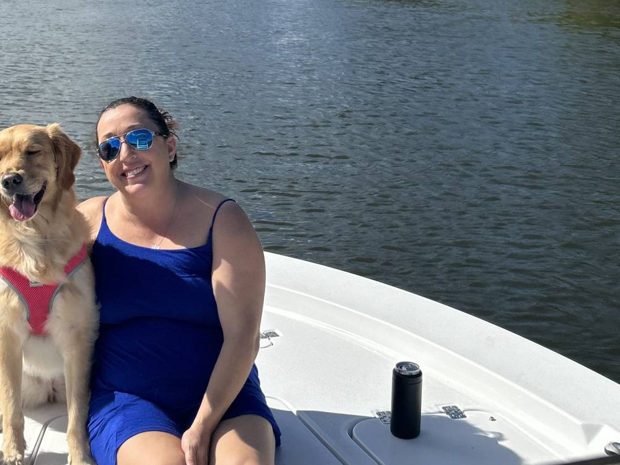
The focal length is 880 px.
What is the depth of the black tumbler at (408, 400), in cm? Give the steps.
Edges: (407, 361), (405, 440)
Real size ≈ 30.1 cm
Apparent size = √((407 - 405)² + (440 - 361)²) = 79 px
Depth = focal length × real size / apparent size = 880 × 30.1 / 79 = 335.3 cm
